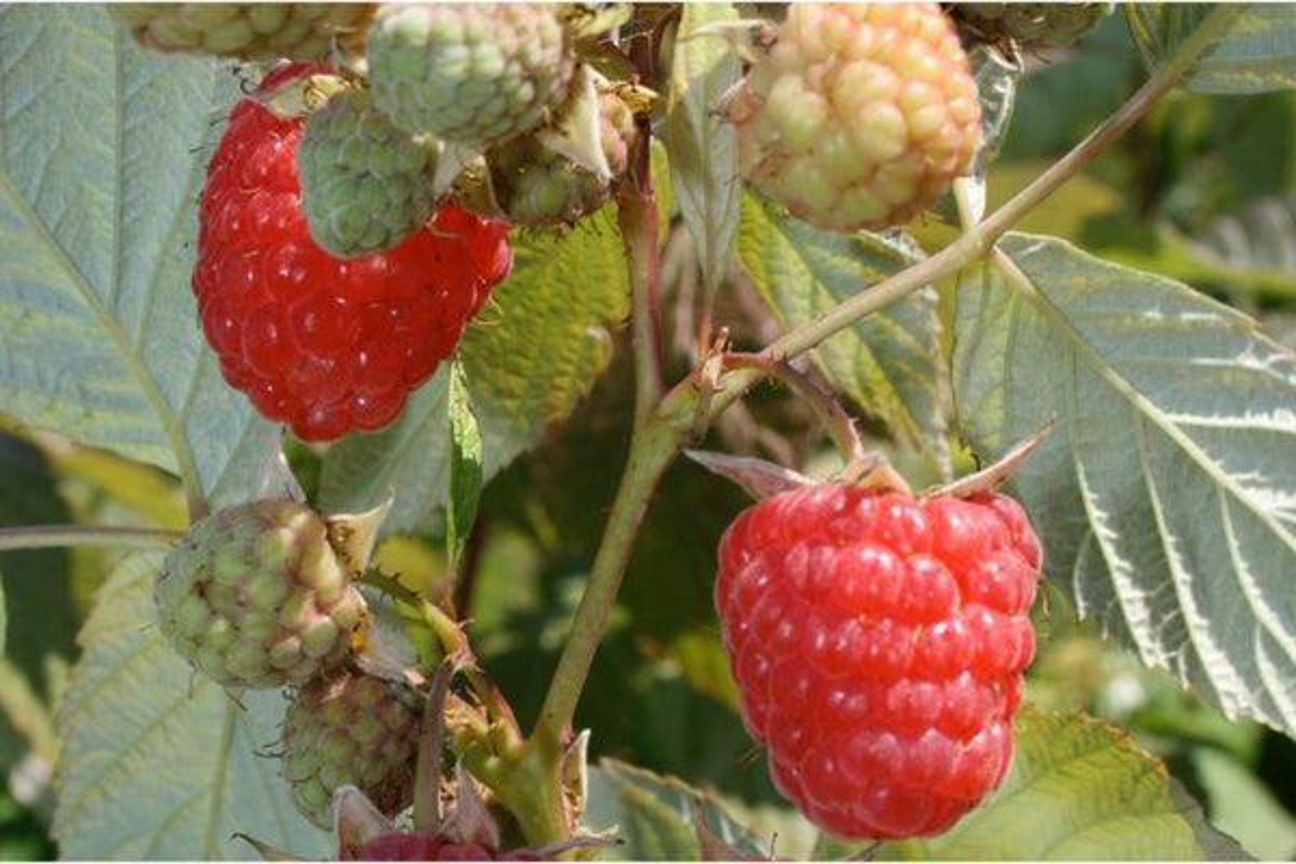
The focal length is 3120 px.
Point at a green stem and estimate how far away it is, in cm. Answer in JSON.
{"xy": [605, 575], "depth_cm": 18.9}
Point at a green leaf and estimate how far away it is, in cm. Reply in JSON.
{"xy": [1074, 802], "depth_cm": 22.8}
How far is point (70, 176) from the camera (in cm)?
22.8
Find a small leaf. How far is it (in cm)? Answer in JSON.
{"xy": [502, 372], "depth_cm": 23.9}
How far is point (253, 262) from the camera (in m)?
0.195
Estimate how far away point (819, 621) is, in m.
0.179
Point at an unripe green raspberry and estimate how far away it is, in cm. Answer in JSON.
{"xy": [258, 597], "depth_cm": 18.7}
